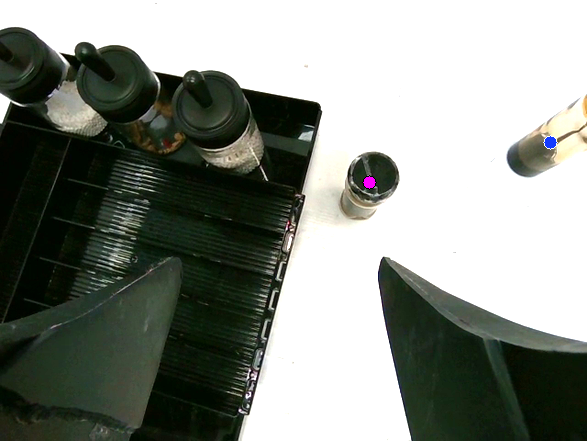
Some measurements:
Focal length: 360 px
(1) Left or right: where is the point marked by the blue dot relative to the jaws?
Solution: Right
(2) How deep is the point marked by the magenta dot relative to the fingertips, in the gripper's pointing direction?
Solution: Approx. 124mm
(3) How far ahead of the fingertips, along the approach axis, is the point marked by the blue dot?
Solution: Approx. 184mm
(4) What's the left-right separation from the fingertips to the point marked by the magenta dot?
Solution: 66mm to the right
